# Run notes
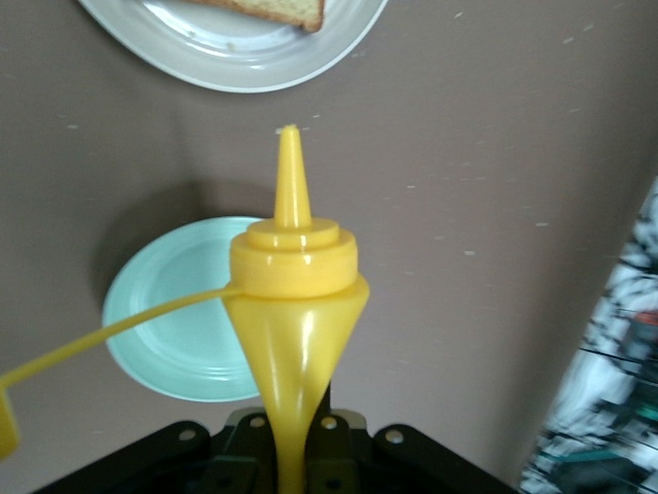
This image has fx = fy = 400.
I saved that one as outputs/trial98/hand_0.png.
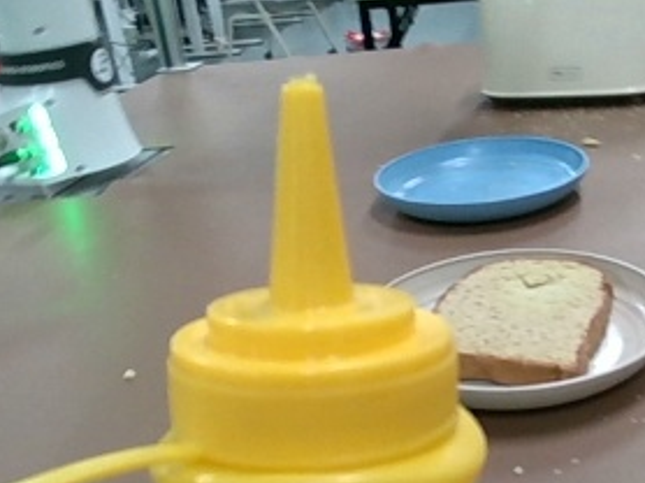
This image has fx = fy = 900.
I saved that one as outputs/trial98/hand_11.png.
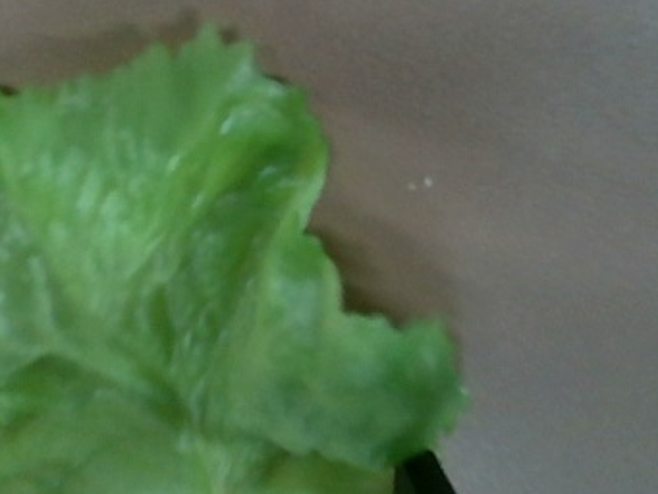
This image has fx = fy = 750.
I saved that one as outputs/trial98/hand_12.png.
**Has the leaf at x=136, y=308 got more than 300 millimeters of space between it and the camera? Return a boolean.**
False

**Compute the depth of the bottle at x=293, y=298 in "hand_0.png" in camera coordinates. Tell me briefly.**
Around 108 millimeters.

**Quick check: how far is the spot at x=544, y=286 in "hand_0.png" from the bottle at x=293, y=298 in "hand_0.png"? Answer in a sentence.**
That's roughly 471 millimeters.

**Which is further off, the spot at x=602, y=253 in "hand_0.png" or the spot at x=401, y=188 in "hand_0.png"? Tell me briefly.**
The spot at x=602, y=253 in "hand_0.png", I'd say.

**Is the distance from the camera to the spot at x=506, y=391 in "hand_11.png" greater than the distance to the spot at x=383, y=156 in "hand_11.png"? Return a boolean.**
False

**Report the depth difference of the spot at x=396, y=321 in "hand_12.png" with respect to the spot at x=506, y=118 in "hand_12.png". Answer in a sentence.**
It's 21 millimeters deeper.

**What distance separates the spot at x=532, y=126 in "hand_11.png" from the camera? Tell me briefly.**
About 1061 millimeters.

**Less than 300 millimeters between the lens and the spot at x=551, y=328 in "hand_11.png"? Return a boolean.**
False

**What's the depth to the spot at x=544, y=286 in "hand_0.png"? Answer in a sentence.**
I'd say 490 millimeters.

